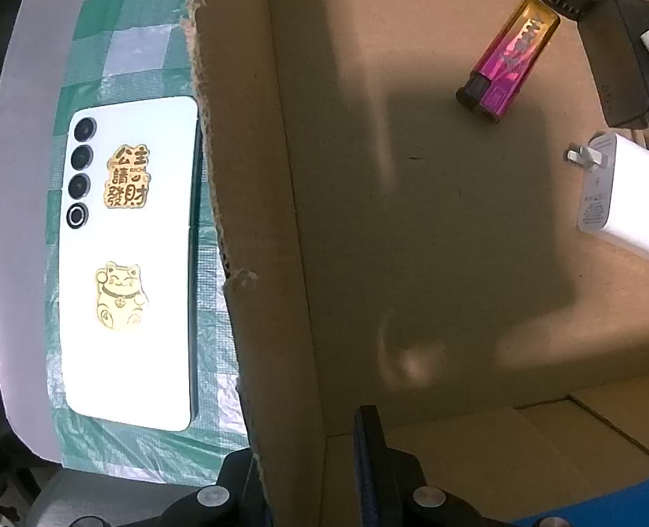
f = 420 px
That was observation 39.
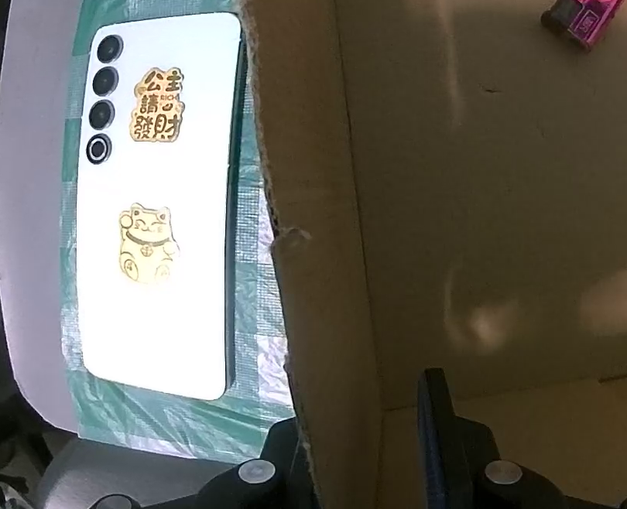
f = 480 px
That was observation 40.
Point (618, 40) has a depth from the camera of 6.0 inches.
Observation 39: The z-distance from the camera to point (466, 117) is 7.1 inches.
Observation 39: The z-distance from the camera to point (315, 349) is 7.2 inches.
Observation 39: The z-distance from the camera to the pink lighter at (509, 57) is 6.6 inches.
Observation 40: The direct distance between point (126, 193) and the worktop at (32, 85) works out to 3.4 inches.
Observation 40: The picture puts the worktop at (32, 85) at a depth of 7.9 inches.
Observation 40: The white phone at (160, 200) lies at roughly 7.5 inches from the camera.
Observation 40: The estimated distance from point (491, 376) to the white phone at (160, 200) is 6.0 inches.
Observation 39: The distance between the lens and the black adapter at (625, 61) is 5.6 inches.
